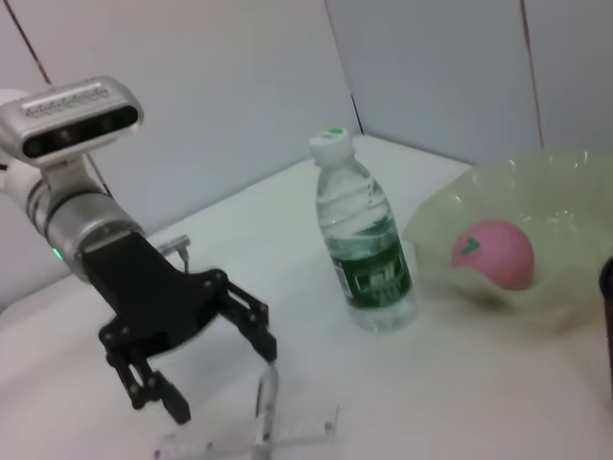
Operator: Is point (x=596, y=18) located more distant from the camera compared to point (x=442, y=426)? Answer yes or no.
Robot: Yes.
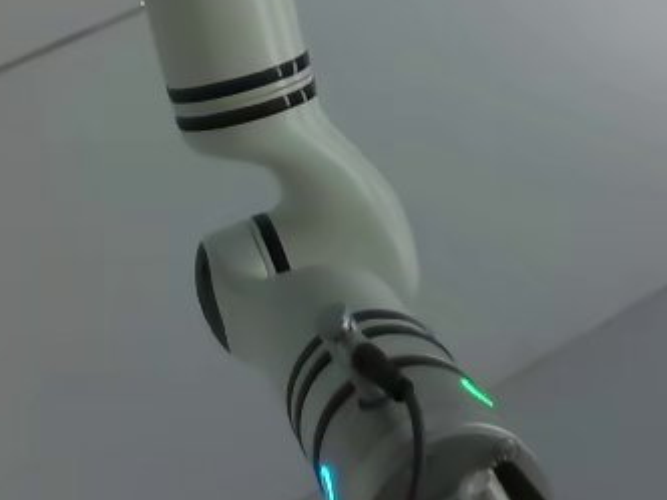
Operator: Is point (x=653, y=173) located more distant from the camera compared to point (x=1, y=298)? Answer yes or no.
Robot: Yes.
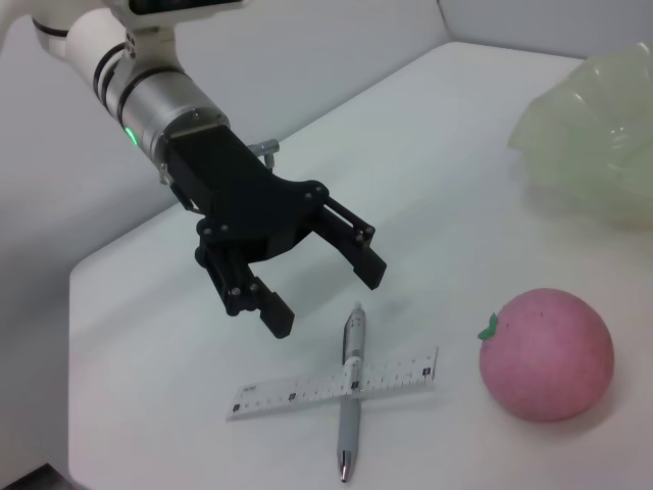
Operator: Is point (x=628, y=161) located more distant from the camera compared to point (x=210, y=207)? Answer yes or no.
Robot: Yes.
